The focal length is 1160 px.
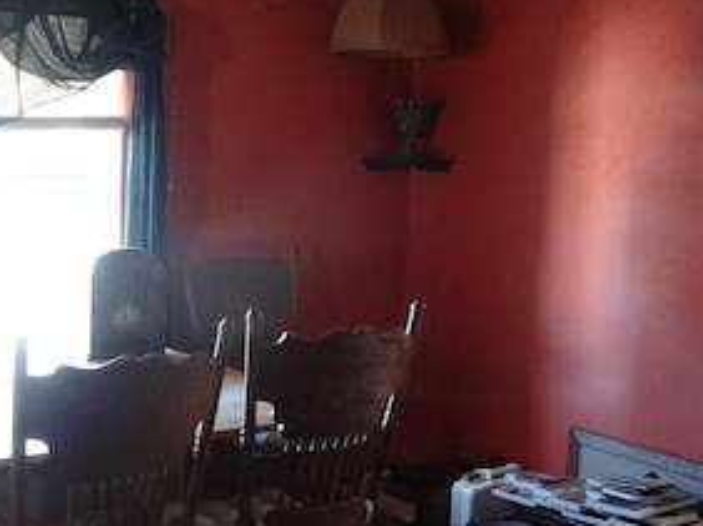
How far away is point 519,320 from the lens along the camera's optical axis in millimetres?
4091

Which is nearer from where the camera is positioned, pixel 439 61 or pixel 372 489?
pixel 372 489

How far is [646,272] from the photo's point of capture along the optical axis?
3645 millimetres

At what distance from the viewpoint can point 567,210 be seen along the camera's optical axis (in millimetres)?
3897

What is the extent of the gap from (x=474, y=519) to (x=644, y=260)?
37.7 inches

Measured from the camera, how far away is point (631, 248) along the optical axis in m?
3.69

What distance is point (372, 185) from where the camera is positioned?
14.5 feet

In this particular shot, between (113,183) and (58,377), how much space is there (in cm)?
188

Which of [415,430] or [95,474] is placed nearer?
[95,474]

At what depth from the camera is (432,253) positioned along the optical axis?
176 inches

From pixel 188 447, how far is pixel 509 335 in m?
1.96

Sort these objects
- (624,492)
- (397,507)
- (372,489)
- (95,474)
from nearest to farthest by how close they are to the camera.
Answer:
(95,474) → (372,489) → (624,492) → (397,507)

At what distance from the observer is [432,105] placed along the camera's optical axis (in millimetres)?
4275

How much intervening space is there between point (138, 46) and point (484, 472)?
70.1 inches

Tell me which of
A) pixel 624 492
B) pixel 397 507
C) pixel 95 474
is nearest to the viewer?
pixel 95 474

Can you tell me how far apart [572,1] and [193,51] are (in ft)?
4.16

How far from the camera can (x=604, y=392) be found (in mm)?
3796

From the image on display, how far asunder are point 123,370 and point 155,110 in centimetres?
180

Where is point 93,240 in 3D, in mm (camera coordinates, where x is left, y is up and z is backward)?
(883, 77, -3912)

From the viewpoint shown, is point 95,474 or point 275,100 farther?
point 275,100

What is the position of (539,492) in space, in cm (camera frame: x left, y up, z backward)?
(-56, -69, -353)

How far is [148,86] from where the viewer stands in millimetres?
3785

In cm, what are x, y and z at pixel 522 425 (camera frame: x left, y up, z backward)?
(-59, -56, -410)
